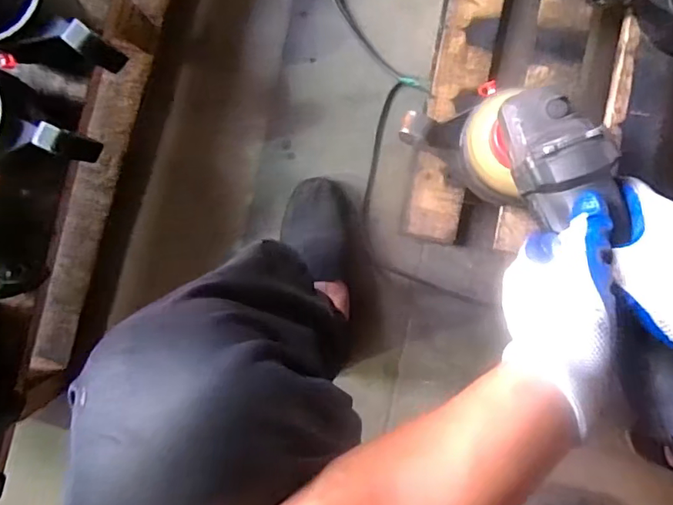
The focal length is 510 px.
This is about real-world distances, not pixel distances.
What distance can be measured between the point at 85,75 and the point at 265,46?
0.23 m

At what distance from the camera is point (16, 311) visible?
586 mm

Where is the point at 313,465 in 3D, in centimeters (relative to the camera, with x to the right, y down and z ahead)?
(-1.1, 9.9, 25.6)

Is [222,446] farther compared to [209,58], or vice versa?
[209,58]

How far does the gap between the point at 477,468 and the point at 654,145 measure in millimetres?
484

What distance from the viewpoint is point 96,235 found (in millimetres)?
720

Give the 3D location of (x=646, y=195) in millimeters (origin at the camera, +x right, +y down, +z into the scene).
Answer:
(222, -42, 359)

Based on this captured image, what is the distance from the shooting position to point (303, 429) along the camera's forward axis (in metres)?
0.25

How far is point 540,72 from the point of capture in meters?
0.56

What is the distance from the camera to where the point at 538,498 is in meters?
0.67

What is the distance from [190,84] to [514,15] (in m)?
0.45

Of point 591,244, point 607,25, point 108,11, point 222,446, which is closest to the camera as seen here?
point 222,446

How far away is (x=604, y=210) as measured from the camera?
0.34 metres

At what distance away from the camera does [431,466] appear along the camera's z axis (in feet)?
0.86

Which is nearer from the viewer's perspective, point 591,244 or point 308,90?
point 591,244

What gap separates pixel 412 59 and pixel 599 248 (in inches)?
16.99

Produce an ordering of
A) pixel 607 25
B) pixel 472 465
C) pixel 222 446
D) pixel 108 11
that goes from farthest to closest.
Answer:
1. pixel 607 25
2. pixel 108 11
3. pixel 472 465
4. pixel 222 446

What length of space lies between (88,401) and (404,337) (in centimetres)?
51.6

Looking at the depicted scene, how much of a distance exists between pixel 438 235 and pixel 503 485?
0.35 metres

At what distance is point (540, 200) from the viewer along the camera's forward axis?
1.256 feet

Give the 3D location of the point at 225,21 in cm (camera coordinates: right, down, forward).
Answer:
(-15.3, -32.1, 67.5)

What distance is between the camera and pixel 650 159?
568 millimetres

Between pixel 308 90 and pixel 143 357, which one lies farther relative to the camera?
pixel 308 90
